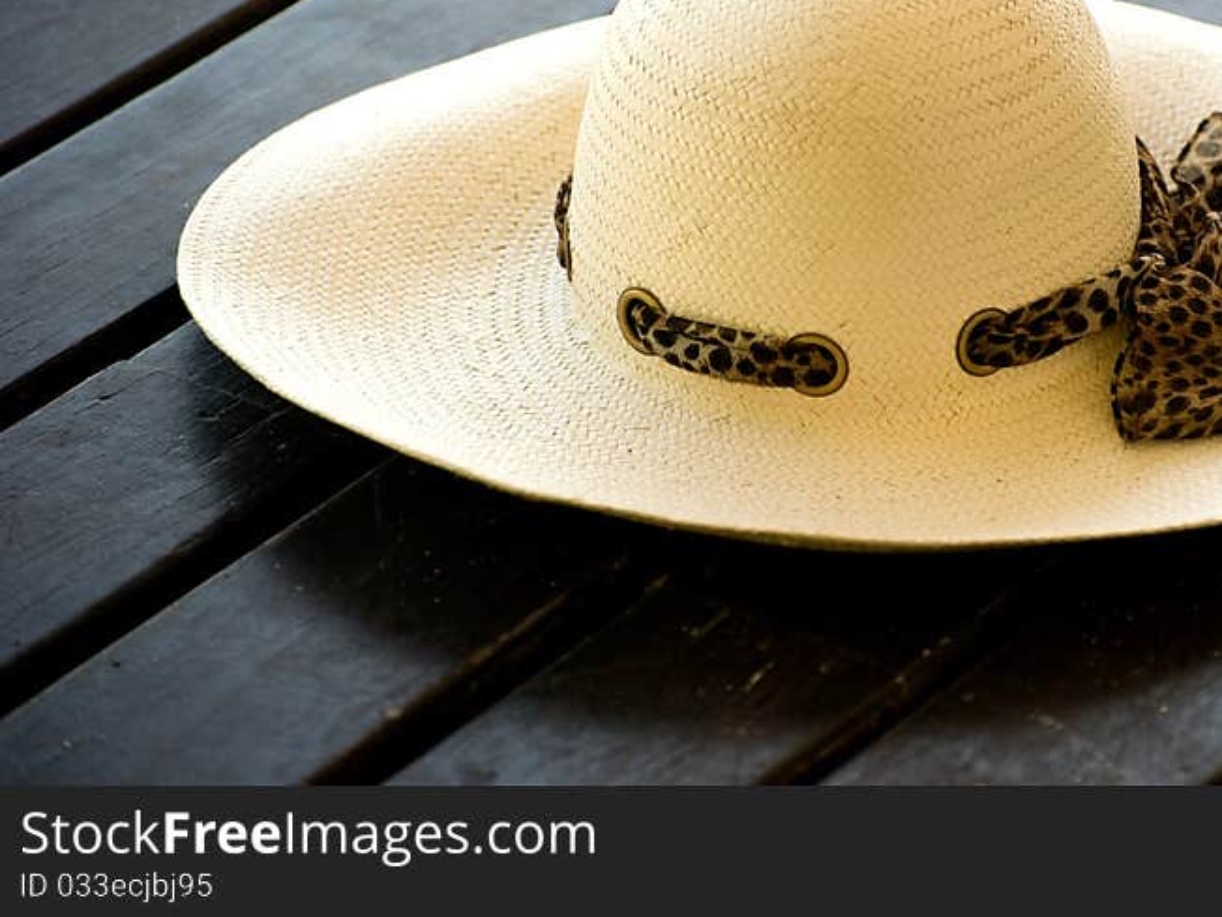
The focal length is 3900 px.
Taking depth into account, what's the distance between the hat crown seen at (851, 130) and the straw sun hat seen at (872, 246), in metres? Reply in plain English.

As the crow flies, the hat crown seen at (851, 130) to the straw sun hat seen at (872, 246) is 0.037 metres.

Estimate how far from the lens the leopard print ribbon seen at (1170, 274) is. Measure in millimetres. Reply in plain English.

From the lens, the leopard print ribbon seen at (1170, 274) is about 1239 millimetres away.

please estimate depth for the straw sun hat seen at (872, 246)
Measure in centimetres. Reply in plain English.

From the lens, the straw sun hat seen at (872, 246) is about 119.2 centimetres away.

